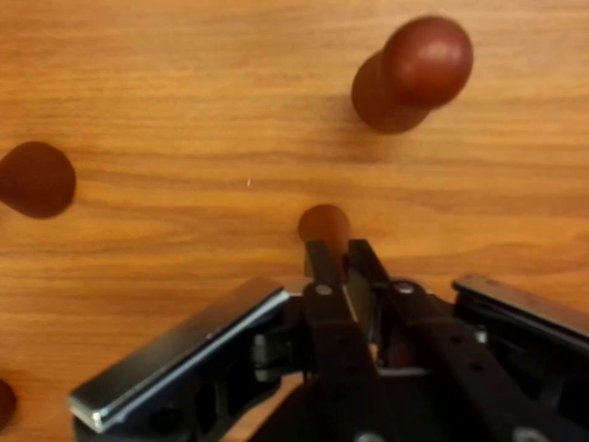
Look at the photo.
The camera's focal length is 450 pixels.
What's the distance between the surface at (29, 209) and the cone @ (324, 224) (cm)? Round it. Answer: 15 centimetres
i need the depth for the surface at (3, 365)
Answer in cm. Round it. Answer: 25 centimetres
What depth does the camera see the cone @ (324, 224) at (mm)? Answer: 207 millimetres
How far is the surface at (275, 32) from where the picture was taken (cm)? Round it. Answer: 21 centimetres
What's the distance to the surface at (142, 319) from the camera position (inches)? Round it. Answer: 9 inches
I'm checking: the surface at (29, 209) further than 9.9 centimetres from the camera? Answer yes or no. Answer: yes
